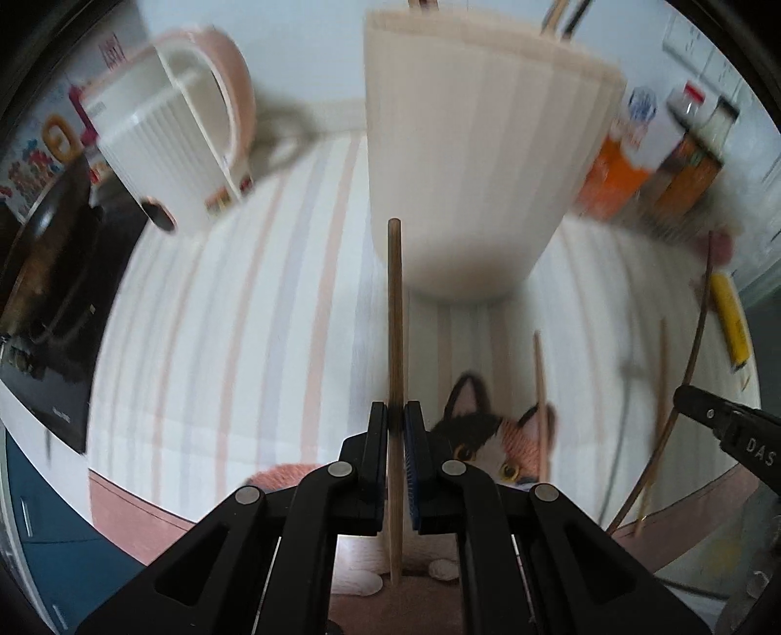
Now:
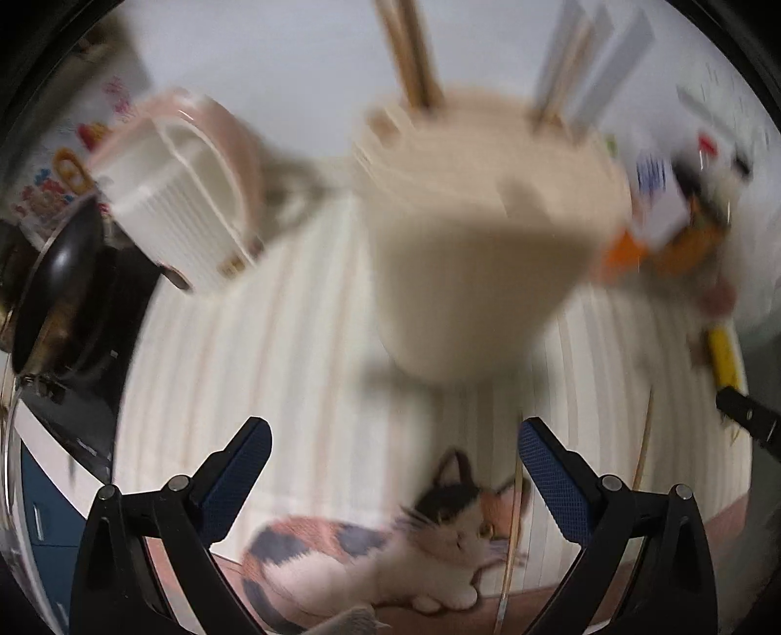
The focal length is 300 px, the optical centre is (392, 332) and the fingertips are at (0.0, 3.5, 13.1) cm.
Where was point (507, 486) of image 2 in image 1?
[530, 416]
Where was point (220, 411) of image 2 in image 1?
[200, 352]
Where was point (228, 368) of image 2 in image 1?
[210, 304]
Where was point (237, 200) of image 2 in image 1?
[230, 126]
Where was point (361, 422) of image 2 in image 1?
[358, 347]
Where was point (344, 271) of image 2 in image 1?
[338, 199]
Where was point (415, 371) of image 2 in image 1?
[419, 284]
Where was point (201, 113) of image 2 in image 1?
[205, 37]
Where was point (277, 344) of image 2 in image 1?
[264, 273]
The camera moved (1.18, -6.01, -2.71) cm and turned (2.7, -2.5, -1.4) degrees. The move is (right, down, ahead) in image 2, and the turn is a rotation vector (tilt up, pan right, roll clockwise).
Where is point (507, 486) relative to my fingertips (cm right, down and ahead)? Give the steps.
In image 1: (530, 416)
Lens distortion: too large to triangulate
Estimated depth ~ 23.3 cm
Right of the camera ~ 10.5 cm
Down from the camera ~ 14.0 cm
Offset = (right, down, depth) - fingertips = (10.5, 14.0, 23.3) - (0.0, 3.5, 13.1) = (10.5, 10.5, 10.2) cm
Is that point where the fingertips would close? no
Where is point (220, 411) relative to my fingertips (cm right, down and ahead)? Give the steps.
In image 1: (200, 352)
Lens distortion: too large to triangulate
Estimated depth ~ 27.1 cm
Right of the camera ~ -18.0 cm
Down from the camera ~ 8.2 cm
Offset = (right, down, depth) - fingertips = (-18.0, 8.2, 27.1) - (0.0, 3.5, 13.1) = (-18.0, 4.7, 14.0) cm
Is that point where the fingertips would close? no
